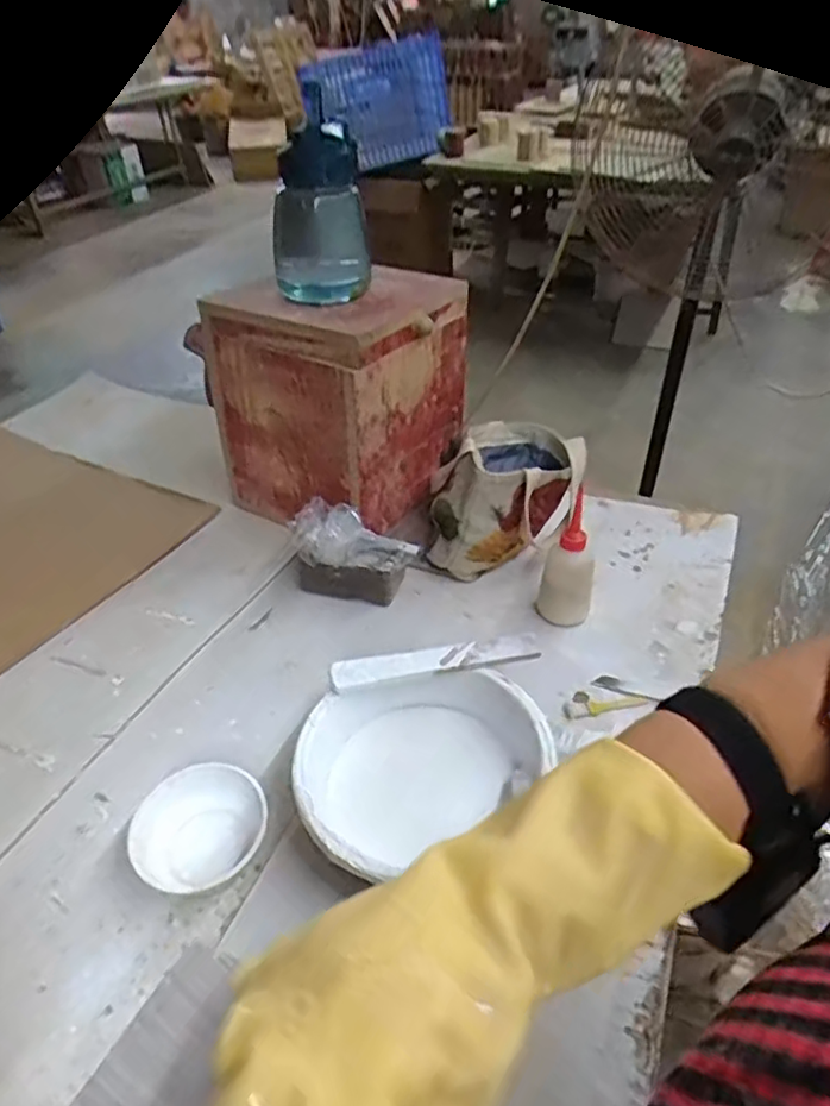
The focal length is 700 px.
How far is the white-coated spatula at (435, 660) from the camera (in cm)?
68.1
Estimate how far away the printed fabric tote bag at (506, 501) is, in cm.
94.1
